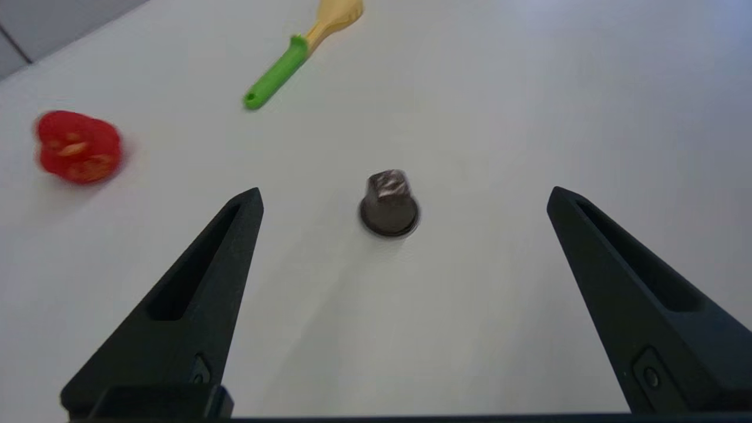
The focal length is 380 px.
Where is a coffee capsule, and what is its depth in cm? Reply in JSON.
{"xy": [388, 203], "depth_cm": 20.0}
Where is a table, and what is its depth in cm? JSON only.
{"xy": [529, 106], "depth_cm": 27.4}
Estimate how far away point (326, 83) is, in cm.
29.9
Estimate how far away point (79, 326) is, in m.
0.189
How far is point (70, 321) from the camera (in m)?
0.191
